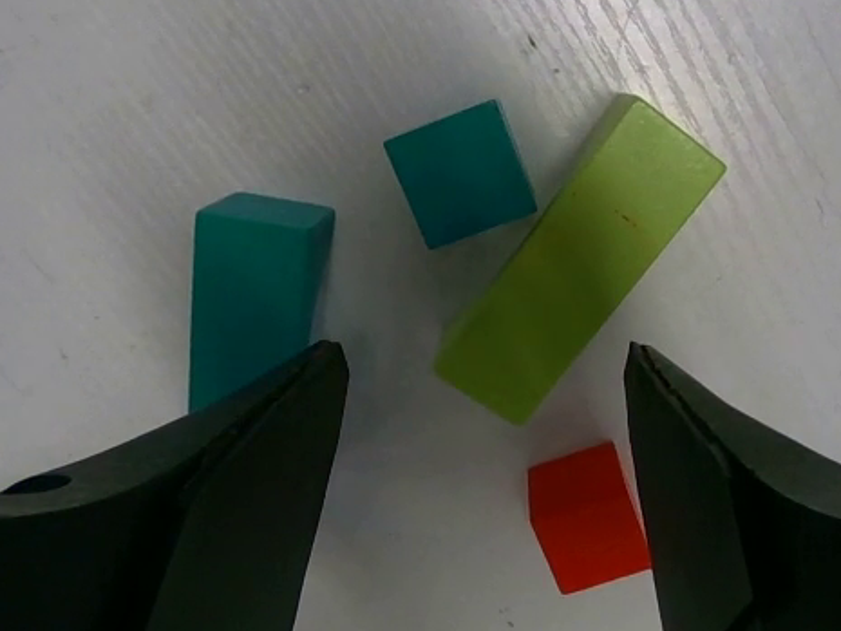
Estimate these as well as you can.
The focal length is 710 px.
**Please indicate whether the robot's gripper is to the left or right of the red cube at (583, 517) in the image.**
left

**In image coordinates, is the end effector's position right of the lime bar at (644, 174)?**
no

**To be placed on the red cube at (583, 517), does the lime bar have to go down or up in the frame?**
down

